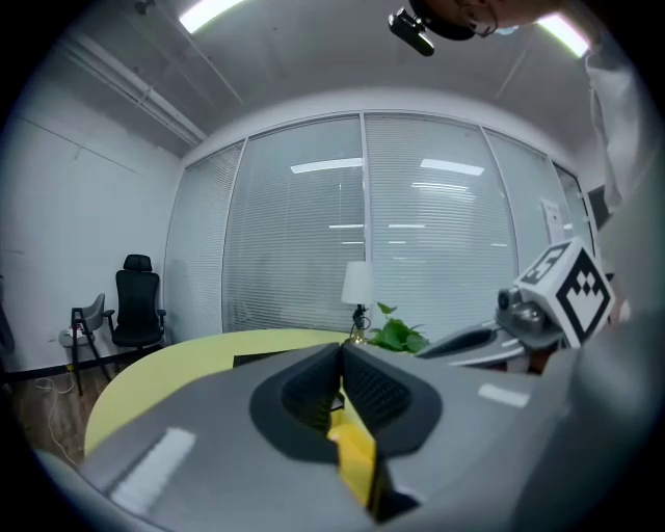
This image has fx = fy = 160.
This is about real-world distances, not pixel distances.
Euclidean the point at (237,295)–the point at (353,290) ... 0.907 m
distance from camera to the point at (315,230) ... 0.982 m
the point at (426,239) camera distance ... 0.854 m
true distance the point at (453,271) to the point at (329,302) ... 0.774 m
